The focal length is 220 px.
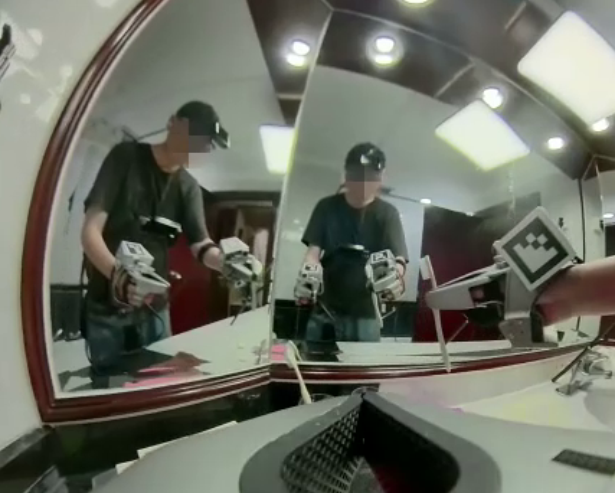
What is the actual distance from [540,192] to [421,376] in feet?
6.125

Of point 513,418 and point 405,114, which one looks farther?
point 405,114

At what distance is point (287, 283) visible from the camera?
185.5cm

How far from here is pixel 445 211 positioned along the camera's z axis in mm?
1887

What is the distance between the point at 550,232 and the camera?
13.5 cm

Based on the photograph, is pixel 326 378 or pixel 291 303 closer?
pixel 326 378

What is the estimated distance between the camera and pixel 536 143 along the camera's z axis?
756 millimetres

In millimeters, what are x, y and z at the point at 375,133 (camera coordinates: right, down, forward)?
(452, -837, 1478)

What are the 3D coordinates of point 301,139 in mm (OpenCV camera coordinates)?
(-69, -863, 1738)

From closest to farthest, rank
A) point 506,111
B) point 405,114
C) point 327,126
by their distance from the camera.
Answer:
point 506,111 → point 405,114 → point 327,126

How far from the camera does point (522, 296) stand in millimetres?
158

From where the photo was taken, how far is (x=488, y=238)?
176.1 cm

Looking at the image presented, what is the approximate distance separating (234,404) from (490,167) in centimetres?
145.7

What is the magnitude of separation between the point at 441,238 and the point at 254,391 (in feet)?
6.730

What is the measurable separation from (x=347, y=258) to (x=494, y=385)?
82.3 cm

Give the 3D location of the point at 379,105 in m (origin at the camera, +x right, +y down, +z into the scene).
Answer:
(0.400, -0.891, 1.222)

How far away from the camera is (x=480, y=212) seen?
6.171 feet

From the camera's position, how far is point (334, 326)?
105.0cm

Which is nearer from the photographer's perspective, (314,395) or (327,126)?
(314,395)

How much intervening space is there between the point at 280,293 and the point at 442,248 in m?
1.564

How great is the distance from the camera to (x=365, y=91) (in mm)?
1140

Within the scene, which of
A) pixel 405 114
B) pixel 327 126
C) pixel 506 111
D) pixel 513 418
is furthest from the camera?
pixel 327 126

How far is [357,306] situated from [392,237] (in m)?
0.400
